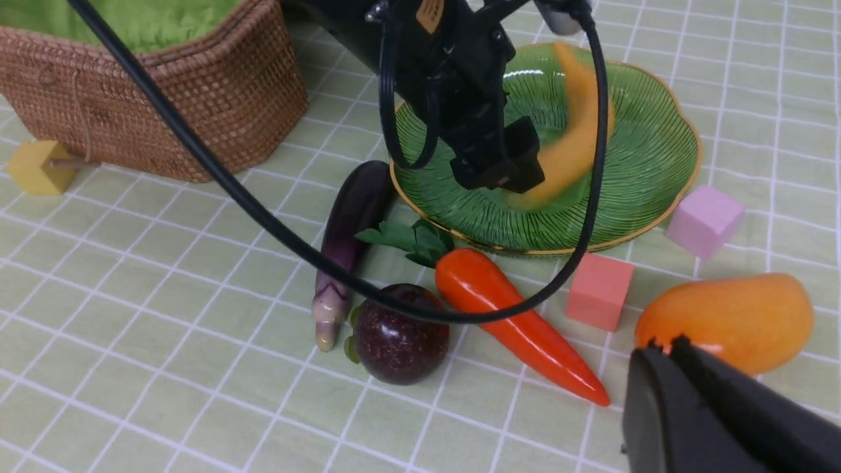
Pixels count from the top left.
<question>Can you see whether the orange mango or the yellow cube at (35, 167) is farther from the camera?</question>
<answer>The yellow cube.</answer>
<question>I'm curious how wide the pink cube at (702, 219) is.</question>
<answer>Approx. 0.045 m.</answer>
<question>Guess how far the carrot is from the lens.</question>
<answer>Approx. 0.383 m.</answer>
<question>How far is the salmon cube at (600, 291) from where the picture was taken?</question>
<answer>Approx. 0.393 m.</answer>
